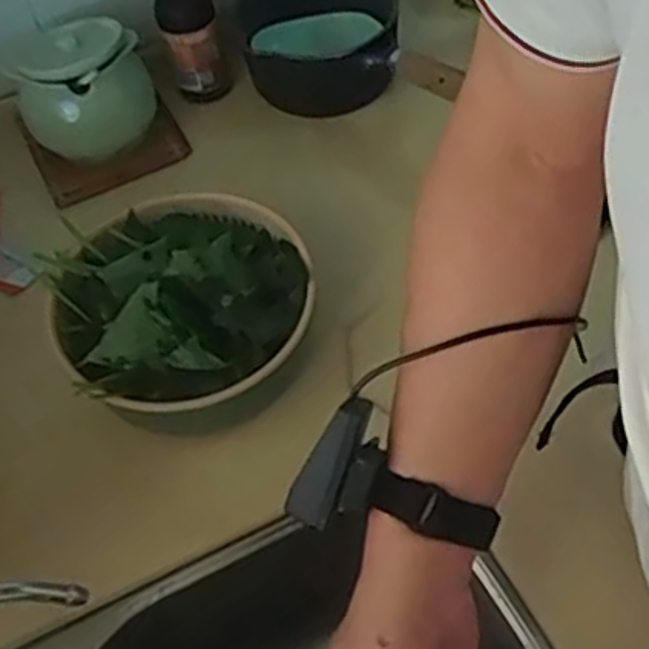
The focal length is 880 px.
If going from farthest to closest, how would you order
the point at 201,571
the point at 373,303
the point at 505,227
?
the point at 373,303 → the point at 201,571 → the point at 505,227

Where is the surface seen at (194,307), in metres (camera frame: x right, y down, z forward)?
(-0.094, -0.012, 0.654)

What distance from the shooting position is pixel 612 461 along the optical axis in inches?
25.01

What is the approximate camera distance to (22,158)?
38.10 inches

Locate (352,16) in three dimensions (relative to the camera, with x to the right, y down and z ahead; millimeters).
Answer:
(33, -341, 972)

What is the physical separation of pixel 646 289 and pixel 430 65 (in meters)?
0.490

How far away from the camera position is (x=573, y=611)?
1.932 feet

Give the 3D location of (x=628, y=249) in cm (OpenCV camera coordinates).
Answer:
(12.2, -3.0, 34.1)

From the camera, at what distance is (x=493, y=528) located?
1.548 ft

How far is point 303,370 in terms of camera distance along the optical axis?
0.725m

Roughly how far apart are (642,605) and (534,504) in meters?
0.100

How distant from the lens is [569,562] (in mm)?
607

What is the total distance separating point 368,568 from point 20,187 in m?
0.597

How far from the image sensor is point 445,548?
18.21 inches

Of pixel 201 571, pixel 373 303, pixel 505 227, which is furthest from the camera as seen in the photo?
pixel 373 303

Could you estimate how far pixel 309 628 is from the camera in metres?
0.752

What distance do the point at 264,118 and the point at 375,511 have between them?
0.566m

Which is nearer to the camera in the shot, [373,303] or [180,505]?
[180,505]

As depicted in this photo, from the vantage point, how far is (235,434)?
0.701 metres

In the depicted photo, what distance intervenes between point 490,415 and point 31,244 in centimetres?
53.2

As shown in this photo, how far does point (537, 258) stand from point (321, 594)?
406mm

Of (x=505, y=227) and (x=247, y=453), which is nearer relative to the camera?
(x=505, y=227)
